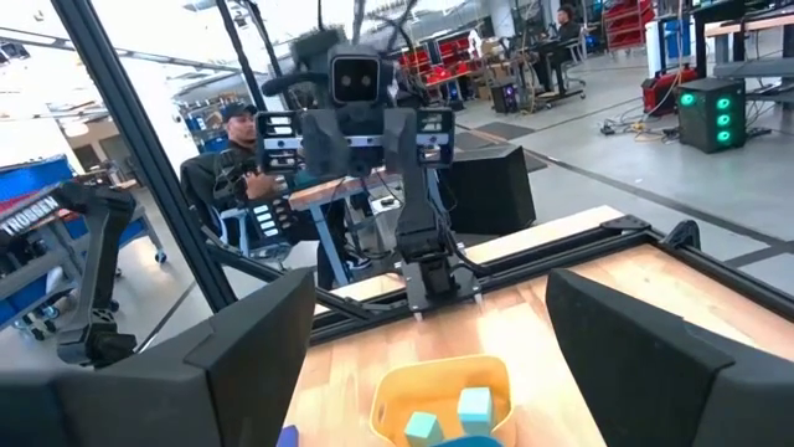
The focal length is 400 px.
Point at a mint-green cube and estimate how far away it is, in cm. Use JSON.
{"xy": [475, 404], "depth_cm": 40.4}
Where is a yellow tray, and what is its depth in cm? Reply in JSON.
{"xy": [419, 386], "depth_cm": 47.7}
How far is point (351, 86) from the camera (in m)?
0.39
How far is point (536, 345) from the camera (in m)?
0.54
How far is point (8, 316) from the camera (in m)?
2.81
